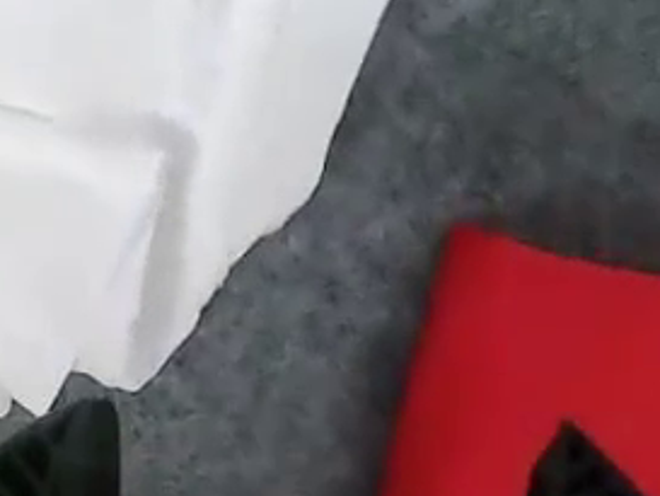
Let me know whether the spot at (6, 352) is farther from the camera than 500 millimetres.
A: No
B: Yes
Answer:
A
Let me know whether the spot at (608, 187) is farther from the camera than 400 millimetres.
A: No
B: Yes
Answer:
A
Let me know whether the spot at (644, 410) is farther from the camera than 100 millimetres.
A: Yes
B: No
Answer:
A
Let me know whether the spot at (68, 252) is farther from the camera than 400 millimetres.
A: Yes
B: No
Answer:
B
Let me know whether the spot at (330, 231) is farther from the camera than 530 millimetres.
A: Yes
B: No
Answer:
B
Let me know whether the spot at (93, 291) is farther from the camera than 500 millimetres.
A: Yes
B: No
Answer:
B
Tell me the distance between the spot at (608, 187) and the spot at (68, 252).
A: 122 millimetres
B: 536 millimetres
C: 255 millimetres
D: 58 millimetres
Answer:
A
Estimate the camera's range to the spot at (102, 175).
A: 74 millimetres
B: 123 millimetres
C: 206 millimetres
Answer:
C
